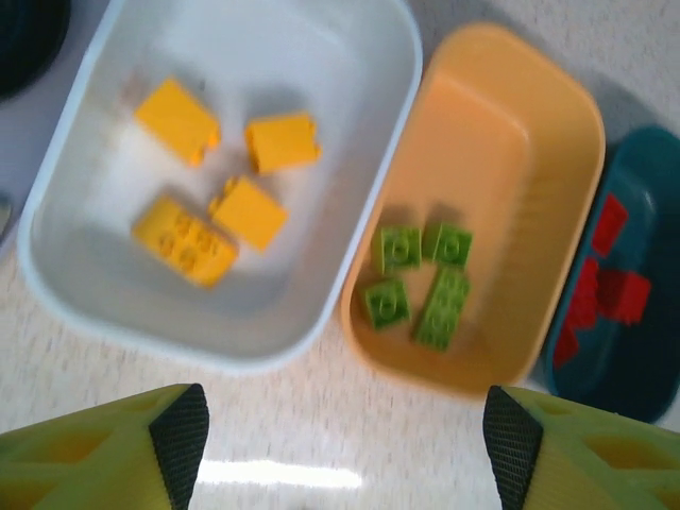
Prompt: How far is the yellow lego at (171, 114) displaced sideways from the gripper fingers?
Response: That's 10.2 cm left.

Prompt: Do you know how far the fingertips are from the yellow brick at (251, 215)?
Response: 18.2 cm away.

Prompt: How far is the yellow lego at (171, 114) from where the picture was taken?
Response: It's 23.7 cm away.

